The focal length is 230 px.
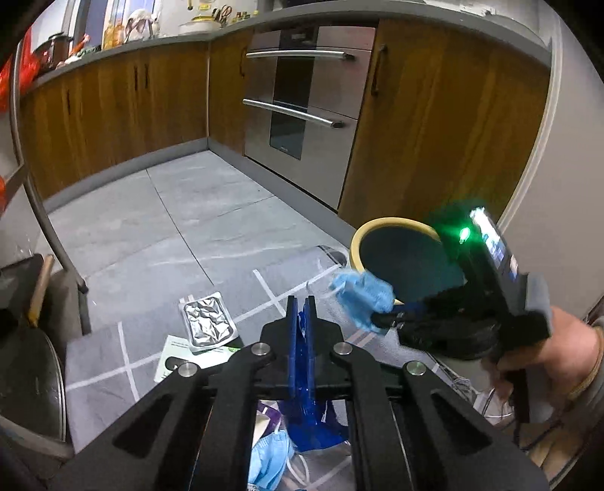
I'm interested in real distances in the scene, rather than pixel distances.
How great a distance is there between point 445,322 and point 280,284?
0.895 feet

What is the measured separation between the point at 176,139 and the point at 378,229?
4.311 ft

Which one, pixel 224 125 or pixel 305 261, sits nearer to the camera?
pixel 305 261

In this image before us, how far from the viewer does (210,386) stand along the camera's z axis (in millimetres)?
64

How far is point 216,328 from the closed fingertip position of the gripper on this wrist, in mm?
196

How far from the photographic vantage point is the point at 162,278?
2.020 ft

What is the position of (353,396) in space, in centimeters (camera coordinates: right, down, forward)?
(1.6, 4.4, 5.7)

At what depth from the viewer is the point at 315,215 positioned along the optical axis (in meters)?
0.861

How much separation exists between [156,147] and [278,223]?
961 mm

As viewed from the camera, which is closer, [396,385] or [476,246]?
[396,385]

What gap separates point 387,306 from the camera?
0.229 metres

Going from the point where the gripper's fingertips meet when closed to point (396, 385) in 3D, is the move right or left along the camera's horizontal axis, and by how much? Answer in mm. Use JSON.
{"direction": "right", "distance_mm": 34}

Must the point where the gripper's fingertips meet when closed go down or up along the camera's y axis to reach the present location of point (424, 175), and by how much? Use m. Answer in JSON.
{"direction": "up", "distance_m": 0.213}

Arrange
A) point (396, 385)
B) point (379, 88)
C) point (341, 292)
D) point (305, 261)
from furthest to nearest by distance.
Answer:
point (379, 88) > point (305, 261) > point (341, 292) > point (396, 385)

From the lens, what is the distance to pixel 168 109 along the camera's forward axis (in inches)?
39.52

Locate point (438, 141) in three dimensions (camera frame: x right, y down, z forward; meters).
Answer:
(0.318, -0.244, 0.421)

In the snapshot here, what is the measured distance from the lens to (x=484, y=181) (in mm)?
372

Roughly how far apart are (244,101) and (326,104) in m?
0.414

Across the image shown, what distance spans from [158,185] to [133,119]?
44.8cm

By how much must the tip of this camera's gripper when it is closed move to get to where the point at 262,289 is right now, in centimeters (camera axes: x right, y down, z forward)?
(-5.7, 3.0, 23.0)

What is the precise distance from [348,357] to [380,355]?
0.265 metres

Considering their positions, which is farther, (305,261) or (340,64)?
(340,64)

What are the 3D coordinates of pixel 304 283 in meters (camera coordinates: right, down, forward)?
(0.008, 0.058, 0.377)

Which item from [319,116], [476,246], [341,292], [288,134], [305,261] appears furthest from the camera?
[288,134]

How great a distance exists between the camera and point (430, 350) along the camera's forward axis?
13.1cm

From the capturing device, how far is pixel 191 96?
105.1cm

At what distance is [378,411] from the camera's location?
0.049 meters
